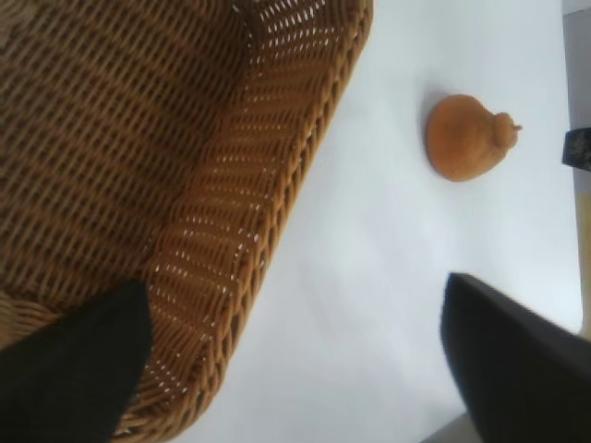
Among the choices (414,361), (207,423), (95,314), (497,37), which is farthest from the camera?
(497,37)

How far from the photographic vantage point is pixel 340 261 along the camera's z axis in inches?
15.84

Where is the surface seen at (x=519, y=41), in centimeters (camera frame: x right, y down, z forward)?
(25.9, -20.0, 57.2)

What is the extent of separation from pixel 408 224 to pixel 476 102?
0.451 feet

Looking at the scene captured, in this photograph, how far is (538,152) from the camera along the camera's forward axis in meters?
0.60

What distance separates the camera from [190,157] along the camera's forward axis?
307 mm

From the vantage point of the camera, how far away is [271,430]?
0.36 meters

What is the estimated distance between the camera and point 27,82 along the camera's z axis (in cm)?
25.4

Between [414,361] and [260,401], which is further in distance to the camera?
[414,361]

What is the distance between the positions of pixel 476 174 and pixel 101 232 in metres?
0.36

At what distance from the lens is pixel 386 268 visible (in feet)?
1.43

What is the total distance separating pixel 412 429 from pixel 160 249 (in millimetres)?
318

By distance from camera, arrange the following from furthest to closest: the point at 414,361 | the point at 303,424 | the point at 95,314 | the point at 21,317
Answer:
the point at 414,361 → the point at 303,424 → the point at 21,317 → the point at 95,314

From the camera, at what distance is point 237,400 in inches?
13.51

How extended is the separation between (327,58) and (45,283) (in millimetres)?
202

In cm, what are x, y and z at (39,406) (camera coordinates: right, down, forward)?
(-4.0, 3.1, 7.4)

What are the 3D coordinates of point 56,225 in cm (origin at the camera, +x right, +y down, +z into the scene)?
(-13.3, 0.9, 26.2)

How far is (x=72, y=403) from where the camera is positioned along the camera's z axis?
85 mm

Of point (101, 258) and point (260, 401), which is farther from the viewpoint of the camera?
point (260, 401)

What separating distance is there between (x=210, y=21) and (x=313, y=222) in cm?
16.7

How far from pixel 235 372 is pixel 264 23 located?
245 millimetres

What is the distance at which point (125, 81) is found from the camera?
284 millimetres
